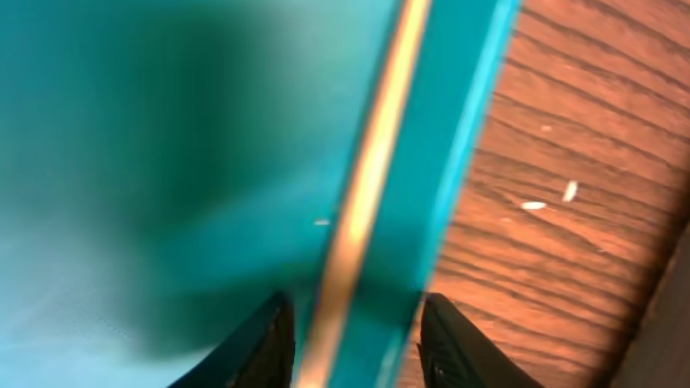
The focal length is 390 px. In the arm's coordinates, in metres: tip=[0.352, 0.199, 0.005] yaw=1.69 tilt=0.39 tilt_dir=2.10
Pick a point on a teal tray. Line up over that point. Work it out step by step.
Teal tray: pixel (175, 70)
Going straight down, the gripper lands at: (348, 303)
Offset right in the picture ~ -0.035 m
Offset up in the picture ~ 0.057 m
Picture right, in the arm's axes = (cos(yaw), sin(yaw)) = (cos(1.69), sin(1.69)) = (-0.119, 0.993)
Picture up, in the arm's axes = (-sin(yaw), cos(yaw)) = (-0.993, -0.119)
Move = offset right * picture right + offset up * picture up = -0.035 * (-0.119, 0.993) + 0.057 * (-0.993, -0.119) = (-0.052, -0.042) m
New position = tip + move = (0.352, 0.199) + (-0.052, -0.042) = (0.300, 0.157) m
Length of the move = sqrt((-0.052)**2 + (-0.042)**2) = 0.067 m
Lined up already (within 0.02 m)? 0.067 >= 0.02, so no
